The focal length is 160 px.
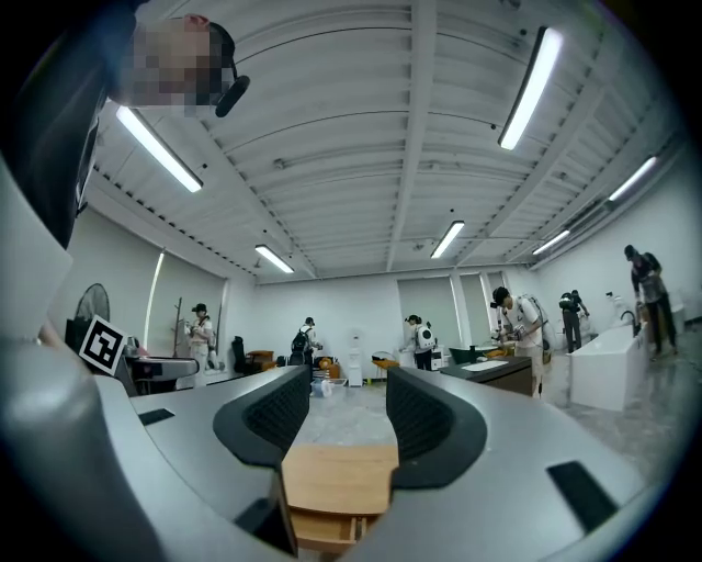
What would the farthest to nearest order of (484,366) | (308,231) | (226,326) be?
1. (226,326)
2. (308,231)
3. (484,366)

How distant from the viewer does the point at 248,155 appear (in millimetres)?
1258

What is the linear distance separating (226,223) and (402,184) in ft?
8.473

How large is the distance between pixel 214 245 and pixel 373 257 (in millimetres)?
3345

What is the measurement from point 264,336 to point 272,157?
3975 mm

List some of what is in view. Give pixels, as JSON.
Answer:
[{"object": "table", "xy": [338, 479]}]

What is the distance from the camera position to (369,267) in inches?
159.19

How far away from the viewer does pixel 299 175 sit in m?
1.601

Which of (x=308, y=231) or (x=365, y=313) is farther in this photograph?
(x=365, y=313)

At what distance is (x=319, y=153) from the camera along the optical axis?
4.488 feet

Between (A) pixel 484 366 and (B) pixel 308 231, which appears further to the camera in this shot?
(B) pixel 308 231

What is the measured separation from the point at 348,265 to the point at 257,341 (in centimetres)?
311.5

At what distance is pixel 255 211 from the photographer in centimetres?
181.4

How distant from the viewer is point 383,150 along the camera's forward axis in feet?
4.475

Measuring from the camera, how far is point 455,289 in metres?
3.880

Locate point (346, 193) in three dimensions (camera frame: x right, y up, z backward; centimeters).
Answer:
(-2.8, 116.3, -191.8)

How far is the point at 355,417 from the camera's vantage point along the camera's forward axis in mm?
1865

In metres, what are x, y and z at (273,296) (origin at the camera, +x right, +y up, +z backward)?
(-2.031, -0.283, -4.286)
